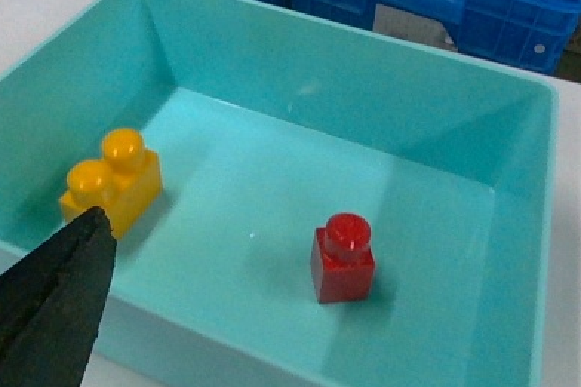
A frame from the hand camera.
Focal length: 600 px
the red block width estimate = 0.03 metres
